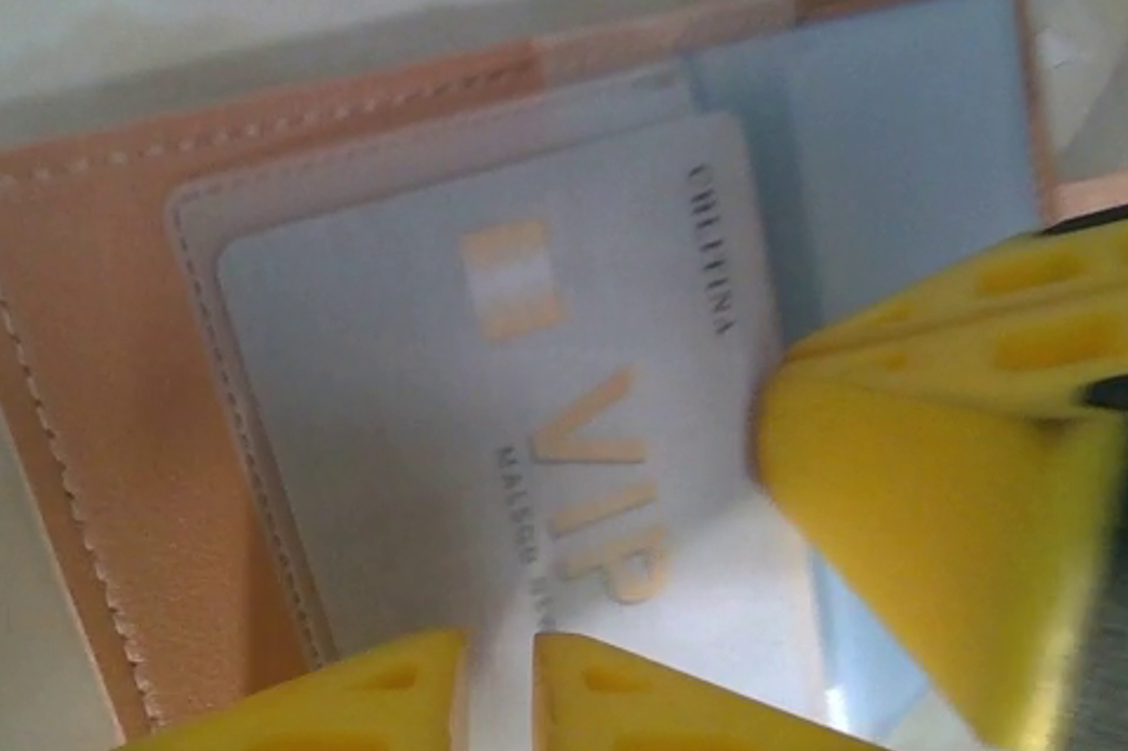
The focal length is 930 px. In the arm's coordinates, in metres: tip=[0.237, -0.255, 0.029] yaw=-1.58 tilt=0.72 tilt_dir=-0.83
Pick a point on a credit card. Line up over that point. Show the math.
Credit card: at (533, 406)
Going straight down, the gripper lands at: (474, 662)
Offset right in the image: about 0.005 m
Offset up in the image: about 0.027 m
Image right, in the arm's axes = (cos(yaw), sin(yaw)) = (cos(-1.58), sin(-1.58)) = (-0.009, -1.000)
Image up, in the arm's axes = (-sin(yaw), cos(yaw)) = (1.000, -0.009)
Move = offset right * image right + offset up * image up = 0.005 * (-0.009, -1.000) + 0.027 * (1.000, -0.009) = (0.027, -0.005) m
Target = tip + move = (0.237, -0.255) + (0.027, -0.005) = (0.264, -0.260) m
Length of the move = sqrt(0.027^2 + (-0.005)^2) = 0.027 m
Lined up to begin with (within 0.02 m)? 0.027 >= 0.02, so no
